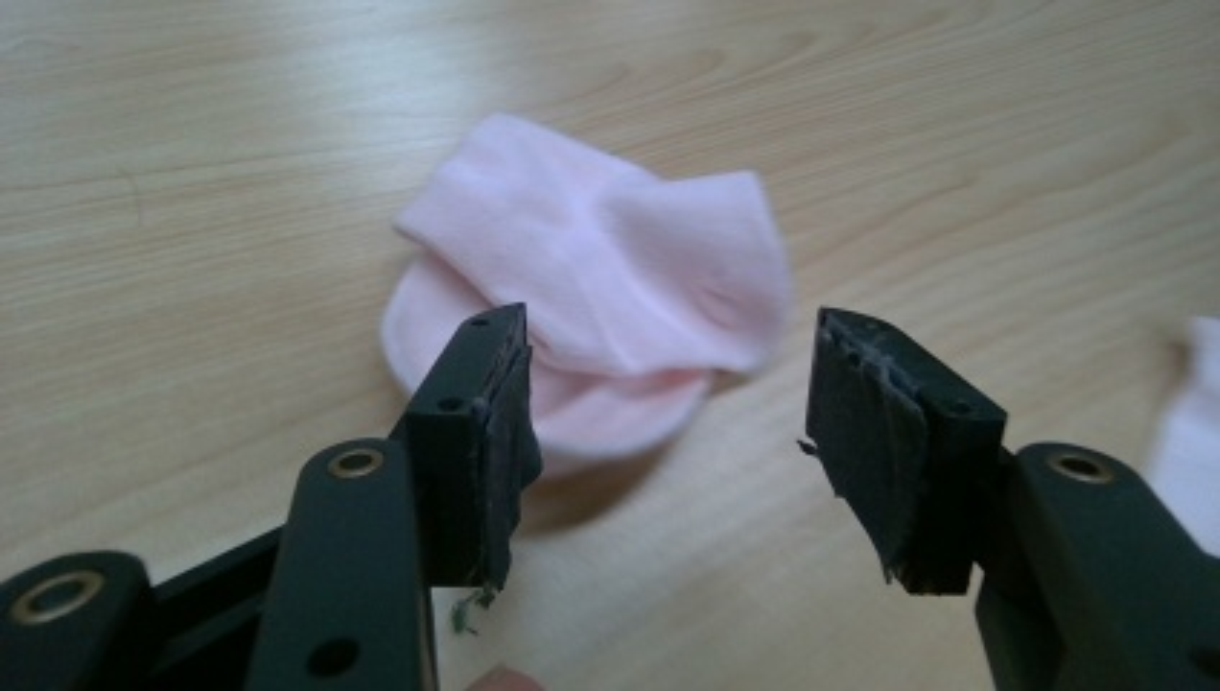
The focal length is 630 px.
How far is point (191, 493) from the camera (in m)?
0.12
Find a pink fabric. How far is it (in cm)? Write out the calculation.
Location: (637, 257)
Edges: (417, 261), (773, 345)
Apparent size = sqrt((773 - 417)**2 + (345 - 261)**2) = 366 px
True size ~ 8.9 cm
Distance from the camera = focal length * true size / apparent size = 630 * 8.9 / 366 = 15.3 cm
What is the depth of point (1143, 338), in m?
0.19
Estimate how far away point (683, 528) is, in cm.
13.2
